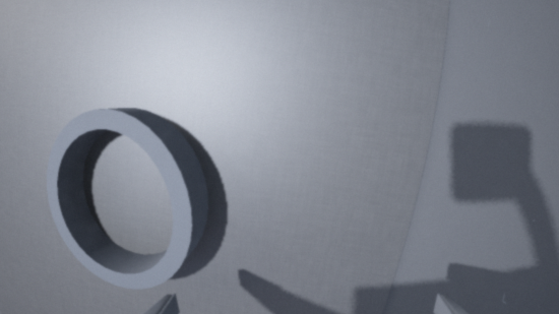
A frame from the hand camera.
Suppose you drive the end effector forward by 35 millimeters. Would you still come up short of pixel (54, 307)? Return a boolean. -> true
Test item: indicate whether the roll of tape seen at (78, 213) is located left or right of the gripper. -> left
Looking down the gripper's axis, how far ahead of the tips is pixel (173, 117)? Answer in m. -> approximately 0.044 meters
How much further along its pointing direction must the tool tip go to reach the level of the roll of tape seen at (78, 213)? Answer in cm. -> approximately 3.5 centimeters
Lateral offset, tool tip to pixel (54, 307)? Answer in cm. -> left: 21.0 centimeters
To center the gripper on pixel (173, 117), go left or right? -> left
